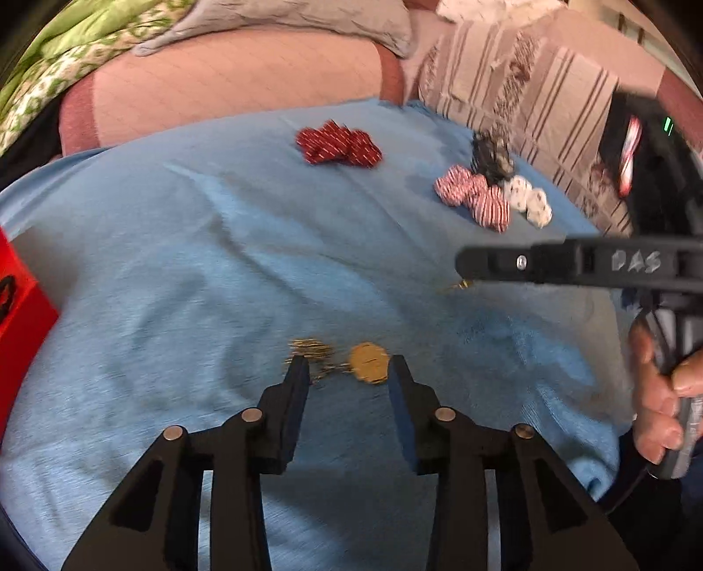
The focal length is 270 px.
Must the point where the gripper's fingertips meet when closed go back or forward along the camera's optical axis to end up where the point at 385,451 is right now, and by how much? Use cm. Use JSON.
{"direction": "back", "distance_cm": 2.1}

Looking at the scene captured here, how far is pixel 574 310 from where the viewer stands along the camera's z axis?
19.9 centimetres

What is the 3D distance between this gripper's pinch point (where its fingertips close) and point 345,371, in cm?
0.7

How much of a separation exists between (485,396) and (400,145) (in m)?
0.352

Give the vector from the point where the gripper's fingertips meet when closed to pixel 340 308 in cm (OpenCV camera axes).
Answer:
(-0.5, -2.6, 2.8)

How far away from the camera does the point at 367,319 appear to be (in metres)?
0.156

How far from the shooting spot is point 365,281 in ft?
0.567

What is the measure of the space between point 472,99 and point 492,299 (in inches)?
22.09

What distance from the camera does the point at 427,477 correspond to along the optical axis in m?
0.102

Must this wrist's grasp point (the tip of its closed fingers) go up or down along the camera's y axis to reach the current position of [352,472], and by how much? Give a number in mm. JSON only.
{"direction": "down", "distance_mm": 45}

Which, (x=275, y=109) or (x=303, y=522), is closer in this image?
(x=303, y=522)

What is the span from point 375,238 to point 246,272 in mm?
101

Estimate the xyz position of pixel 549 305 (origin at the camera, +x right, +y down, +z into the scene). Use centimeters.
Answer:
(18.3, 1.1, 19.7)

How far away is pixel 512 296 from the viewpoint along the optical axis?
19.4 centimetres

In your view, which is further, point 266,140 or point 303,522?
point 266,140

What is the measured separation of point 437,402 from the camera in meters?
0.084

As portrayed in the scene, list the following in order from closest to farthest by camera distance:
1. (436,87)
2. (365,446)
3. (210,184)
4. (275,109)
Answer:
1. (365,446)
2. (210,184)
3. (275,109)
4. (436,87)

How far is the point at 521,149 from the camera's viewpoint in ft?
1.420

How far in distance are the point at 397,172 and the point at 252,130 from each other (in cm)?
21.5

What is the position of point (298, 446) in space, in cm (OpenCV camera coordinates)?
(-2.2, 6.8, 10.5)

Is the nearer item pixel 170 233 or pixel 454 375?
pixel 454 375

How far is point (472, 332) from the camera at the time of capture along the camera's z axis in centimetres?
16.1

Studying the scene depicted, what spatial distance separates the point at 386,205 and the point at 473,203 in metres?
0.095

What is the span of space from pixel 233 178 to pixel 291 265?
13.3cm

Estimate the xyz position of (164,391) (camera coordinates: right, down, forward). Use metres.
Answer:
(-0.092, 0.049, 0.105)

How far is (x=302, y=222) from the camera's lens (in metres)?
0.203

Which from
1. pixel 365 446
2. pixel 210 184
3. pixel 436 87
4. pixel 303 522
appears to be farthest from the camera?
pixel 436 87
